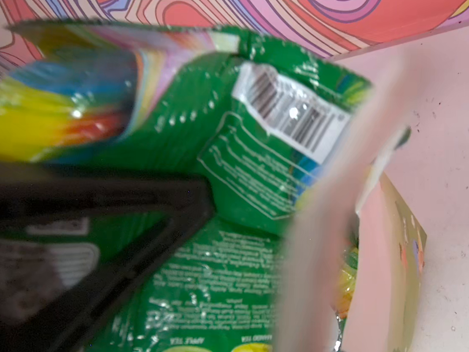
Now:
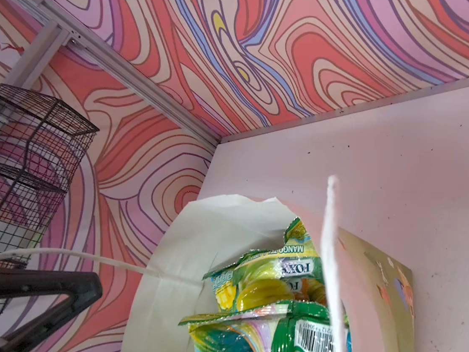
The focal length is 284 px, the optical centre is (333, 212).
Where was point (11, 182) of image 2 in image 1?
out of view
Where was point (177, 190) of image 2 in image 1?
hidden
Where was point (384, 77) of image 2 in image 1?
hidden
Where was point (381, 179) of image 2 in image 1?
hidden
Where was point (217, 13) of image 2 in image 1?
out of view
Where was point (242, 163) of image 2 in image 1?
hidden
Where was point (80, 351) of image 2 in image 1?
out of view
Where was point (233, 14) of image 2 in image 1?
out of view
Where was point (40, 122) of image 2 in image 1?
out of view
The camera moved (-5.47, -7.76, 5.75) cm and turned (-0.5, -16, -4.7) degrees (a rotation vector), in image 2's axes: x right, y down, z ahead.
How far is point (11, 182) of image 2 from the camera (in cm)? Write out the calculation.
Same point in image 1: out of view, so can't triangulate
Depth ≈ 51.9 cm
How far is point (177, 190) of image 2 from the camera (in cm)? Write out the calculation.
Same point in image 1: hidden, so can't triangulate
Depth ≈ 78.1 cm
